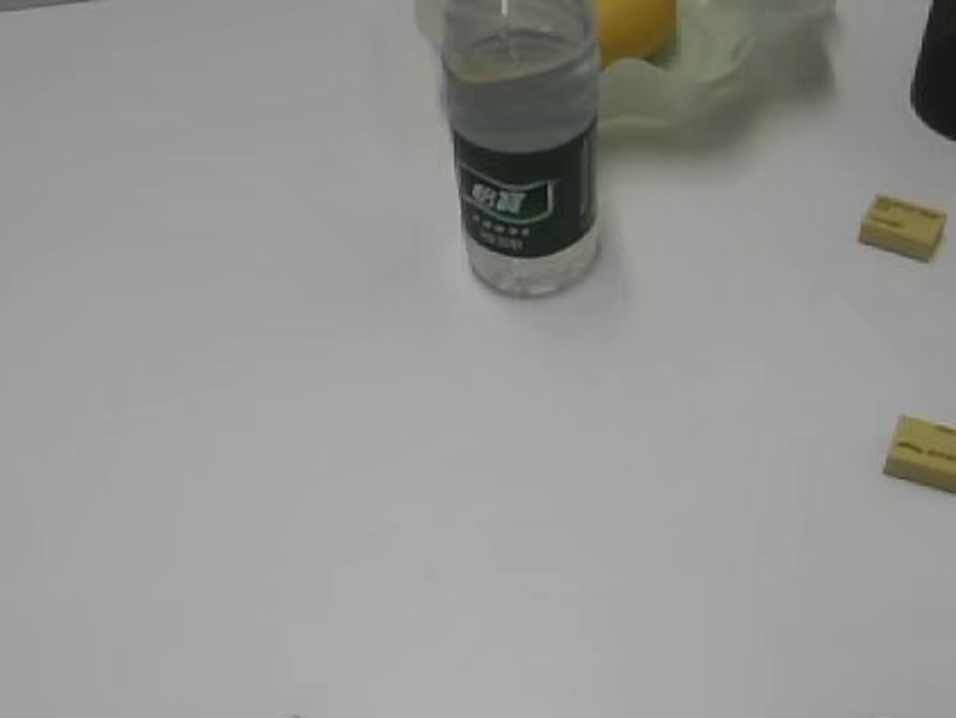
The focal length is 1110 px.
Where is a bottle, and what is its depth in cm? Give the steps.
Pixel: (518, 57)
Opposite edges: (455, 147), (596, 147)
Apparent span = 596 - 455 = 141 px
Physical span ≈ 5.5 cm
Depth = focal length · physical span / apparent span = 1110 · 5.5 / 141 = 43.3 cm
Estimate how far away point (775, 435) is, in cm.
43.2
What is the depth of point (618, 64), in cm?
50.0
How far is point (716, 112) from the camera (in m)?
0.551
